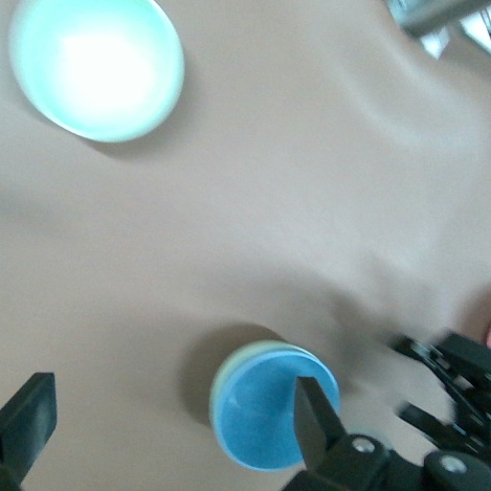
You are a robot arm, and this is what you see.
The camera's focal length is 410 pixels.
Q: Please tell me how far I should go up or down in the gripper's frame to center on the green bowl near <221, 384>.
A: Down by 97 millimetres
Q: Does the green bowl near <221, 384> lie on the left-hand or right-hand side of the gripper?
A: Right
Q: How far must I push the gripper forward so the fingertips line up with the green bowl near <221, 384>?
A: Approx. 230 millimetres
